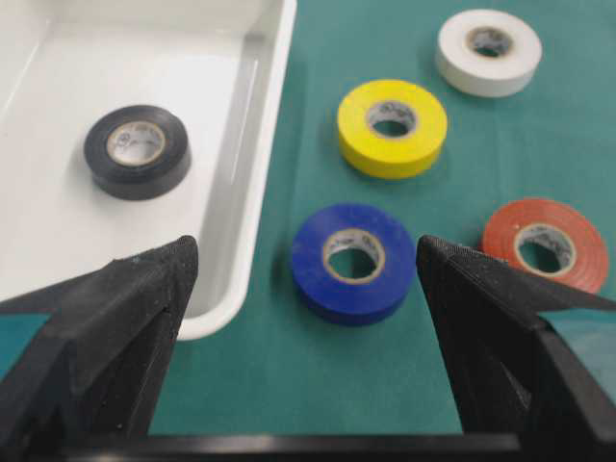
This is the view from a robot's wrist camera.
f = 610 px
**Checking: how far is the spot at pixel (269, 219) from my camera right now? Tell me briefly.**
From the lens, the spot at pixel (269, 219) is about 40 centimeters away.

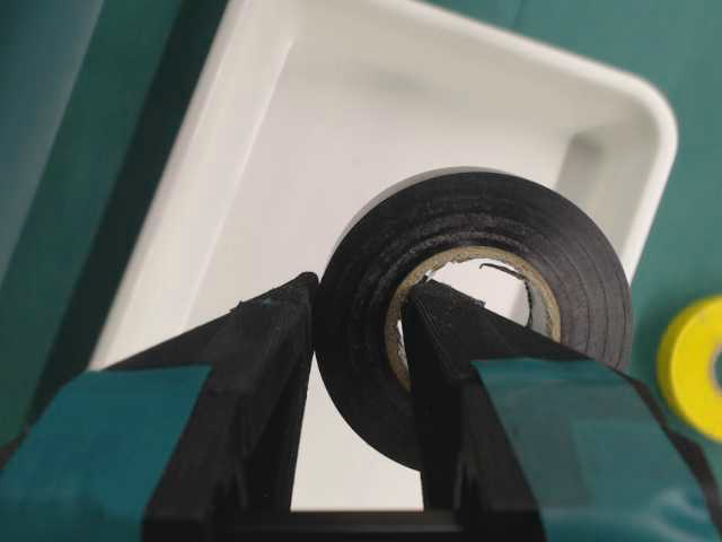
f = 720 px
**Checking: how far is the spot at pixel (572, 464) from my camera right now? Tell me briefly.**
From the lens, the spot at pixel (572, 464) is about 8 centimeters away.

